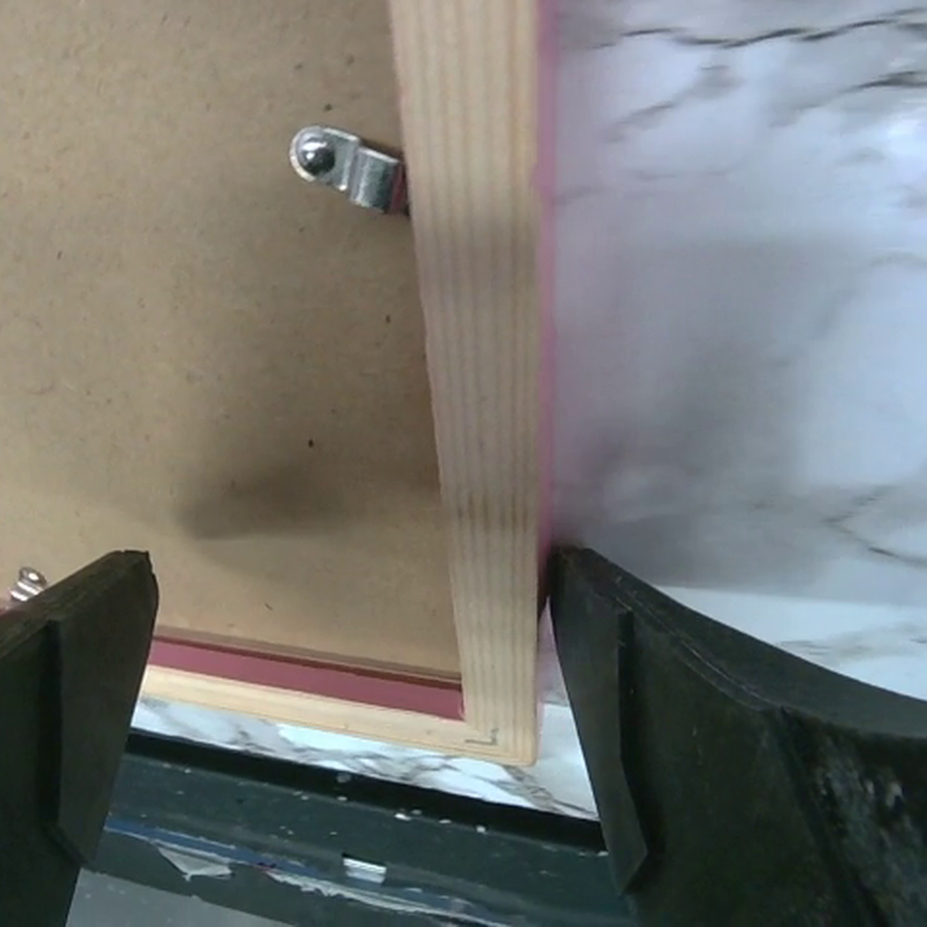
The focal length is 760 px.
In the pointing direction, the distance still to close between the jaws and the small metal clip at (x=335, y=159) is 2.2 cm.
